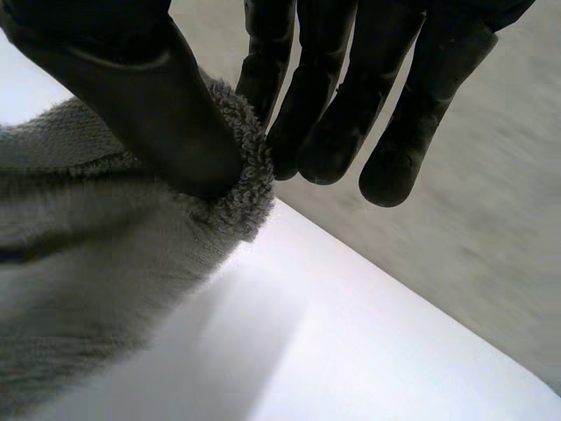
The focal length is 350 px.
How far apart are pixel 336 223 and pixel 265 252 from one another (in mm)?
202

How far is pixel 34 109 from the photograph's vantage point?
1.499ft

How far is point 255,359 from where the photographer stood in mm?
322

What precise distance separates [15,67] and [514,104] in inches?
29.43

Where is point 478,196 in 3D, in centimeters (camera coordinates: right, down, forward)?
(31.0, -1.8, 53.0)

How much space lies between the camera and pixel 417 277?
0.585 m

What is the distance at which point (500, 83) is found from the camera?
0.491 metres

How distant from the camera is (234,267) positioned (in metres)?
0.402

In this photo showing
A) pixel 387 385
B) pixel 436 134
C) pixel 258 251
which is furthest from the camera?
pixel 436 134

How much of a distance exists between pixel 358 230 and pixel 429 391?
0.898 ft

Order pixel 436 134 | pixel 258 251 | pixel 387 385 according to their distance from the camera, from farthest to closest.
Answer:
pixel 436 134 → pixel 258 251 → pixel 387 385

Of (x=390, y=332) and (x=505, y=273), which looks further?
(x=505, y=273)

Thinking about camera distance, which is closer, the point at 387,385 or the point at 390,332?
the point at 387,385

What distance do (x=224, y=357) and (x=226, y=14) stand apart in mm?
560

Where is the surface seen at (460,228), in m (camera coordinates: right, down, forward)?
(0.292, 0.033, 0.547)

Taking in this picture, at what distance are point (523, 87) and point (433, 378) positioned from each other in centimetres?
41.5

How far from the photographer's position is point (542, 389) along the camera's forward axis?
0.523 m

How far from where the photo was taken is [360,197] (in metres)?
0.590

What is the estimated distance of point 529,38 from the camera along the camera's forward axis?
0.470m

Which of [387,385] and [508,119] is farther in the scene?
[508,119]

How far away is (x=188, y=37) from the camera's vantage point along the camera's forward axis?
25.03 inches

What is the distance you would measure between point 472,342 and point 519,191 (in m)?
0.243

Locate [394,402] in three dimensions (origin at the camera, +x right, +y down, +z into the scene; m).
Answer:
(0.122, 0.202, 0.355)
